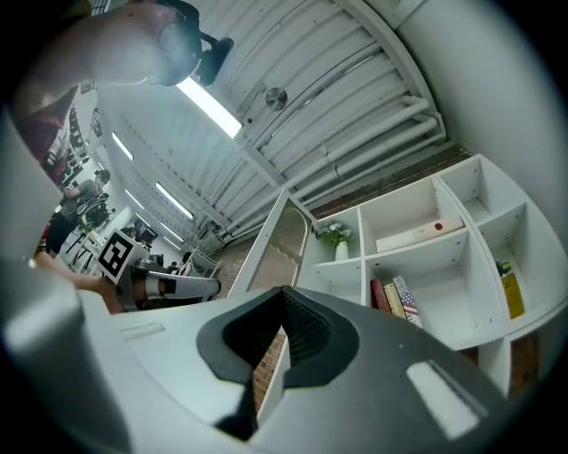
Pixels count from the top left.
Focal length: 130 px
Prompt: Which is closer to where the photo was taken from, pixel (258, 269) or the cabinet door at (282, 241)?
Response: Pixel (258, 269)

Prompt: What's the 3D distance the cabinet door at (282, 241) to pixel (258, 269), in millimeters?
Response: About 174 mm

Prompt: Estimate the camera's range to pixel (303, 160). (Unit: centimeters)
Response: About 160.6 cm

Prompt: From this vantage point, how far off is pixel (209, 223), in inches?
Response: About 137.3 in

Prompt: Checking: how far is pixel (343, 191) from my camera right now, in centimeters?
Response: About 133.9 cm

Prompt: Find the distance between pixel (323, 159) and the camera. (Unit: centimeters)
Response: About 114.1 cm

